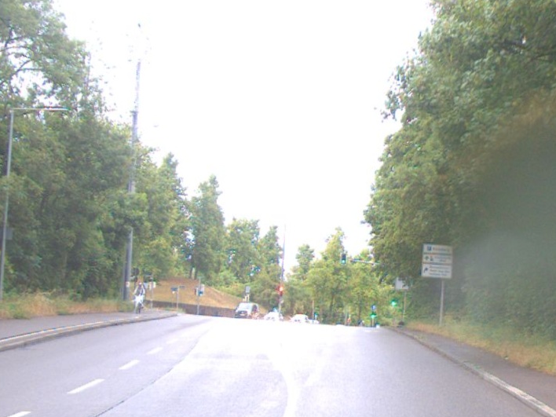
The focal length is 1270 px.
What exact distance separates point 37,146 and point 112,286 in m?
23.2

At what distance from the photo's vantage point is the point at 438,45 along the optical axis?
29462 mm

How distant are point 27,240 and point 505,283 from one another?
24.6 meters

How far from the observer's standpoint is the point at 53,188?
60.3m

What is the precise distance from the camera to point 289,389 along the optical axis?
20051mm

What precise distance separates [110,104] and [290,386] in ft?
174

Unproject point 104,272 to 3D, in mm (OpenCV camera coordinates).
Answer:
(-10370, 3768, 78420)

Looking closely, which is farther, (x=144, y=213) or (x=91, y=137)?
(x=144, y=213)

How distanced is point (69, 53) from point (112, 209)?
1946cm

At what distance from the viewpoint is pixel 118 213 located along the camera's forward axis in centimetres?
7972

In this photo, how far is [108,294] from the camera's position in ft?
262

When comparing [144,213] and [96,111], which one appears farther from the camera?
[144,213]

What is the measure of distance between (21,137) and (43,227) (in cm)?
510

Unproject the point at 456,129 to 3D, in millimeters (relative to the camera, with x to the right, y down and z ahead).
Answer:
(3930, -1663, 27930)

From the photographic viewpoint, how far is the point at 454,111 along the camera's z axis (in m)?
28.0

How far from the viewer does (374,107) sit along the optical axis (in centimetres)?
2999

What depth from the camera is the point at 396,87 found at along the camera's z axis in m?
29.8

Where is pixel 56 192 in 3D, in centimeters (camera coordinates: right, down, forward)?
(-1027, -69, 6157)

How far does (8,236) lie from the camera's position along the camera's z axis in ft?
171

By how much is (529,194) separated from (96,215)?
4128cm
